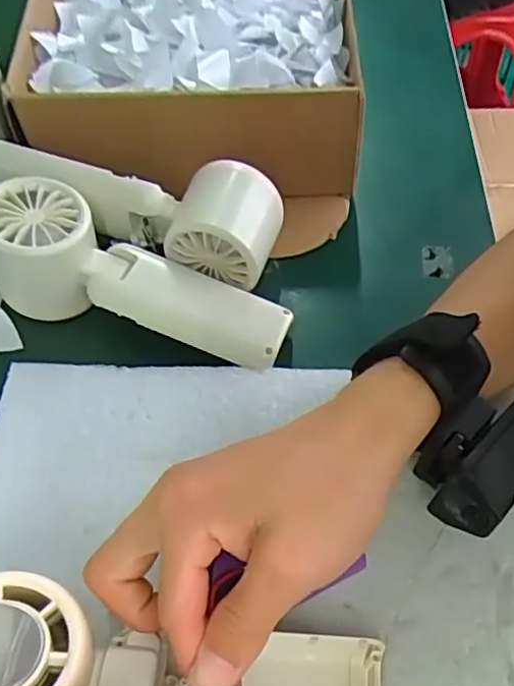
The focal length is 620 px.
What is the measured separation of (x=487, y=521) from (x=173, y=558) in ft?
0.415

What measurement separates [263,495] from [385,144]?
0.340 meters

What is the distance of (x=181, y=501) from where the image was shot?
0.675ft

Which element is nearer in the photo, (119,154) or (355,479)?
(355,479)

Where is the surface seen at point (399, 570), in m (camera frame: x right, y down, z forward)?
(0.063, 0.101, 0.260)

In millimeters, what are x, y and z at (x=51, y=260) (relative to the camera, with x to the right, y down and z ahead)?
(-101, -39, 329)

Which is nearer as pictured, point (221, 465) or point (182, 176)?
point (221, 465)

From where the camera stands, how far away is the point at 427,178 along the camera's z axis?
1.436ft

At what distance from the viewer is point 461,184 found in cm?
43.2

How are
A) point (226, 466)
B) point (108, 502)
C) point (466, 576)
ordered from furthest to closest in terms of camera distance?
1. point (108, 502)
2. point (466, 576)
3. point (226, 466)

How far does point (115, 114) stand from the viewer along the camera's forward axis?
38.0 cm

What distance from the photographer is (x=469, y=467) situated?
0.239 meters

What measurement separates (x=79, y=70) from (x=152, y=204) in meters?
0.107

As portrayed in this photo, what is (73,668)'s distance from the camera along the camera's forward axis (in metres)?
0.199

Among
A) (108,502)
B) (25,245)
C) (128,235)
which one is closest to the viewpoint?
(108,502)

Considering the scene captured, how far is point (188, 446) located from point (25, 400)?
86mm

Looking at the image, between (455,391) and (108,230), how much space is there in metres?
0.234

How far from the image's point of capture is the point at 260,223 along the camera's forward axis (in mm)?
350

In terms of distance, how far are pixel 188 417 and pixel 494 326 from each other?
0.505ft

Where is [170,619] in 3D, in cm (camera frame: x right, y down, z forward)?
(-3.0, 9.5, 20.5)

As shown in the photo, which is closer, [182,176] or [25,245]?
[25,245]

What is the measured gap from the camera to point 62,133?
1.281 feet

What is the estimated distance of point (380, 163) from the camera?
448mm
